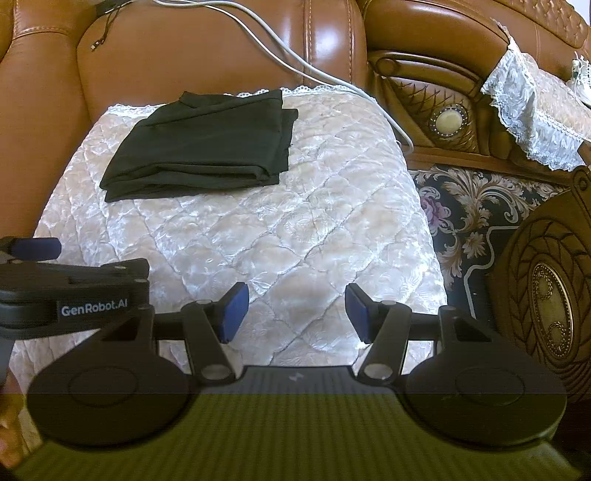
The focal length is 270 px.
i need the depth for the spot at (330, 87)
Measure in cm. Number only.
37.7
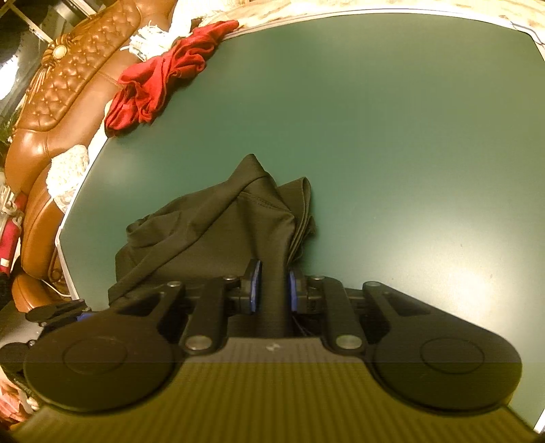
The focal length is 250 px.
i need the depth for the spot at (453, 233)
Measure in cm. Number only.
14.1
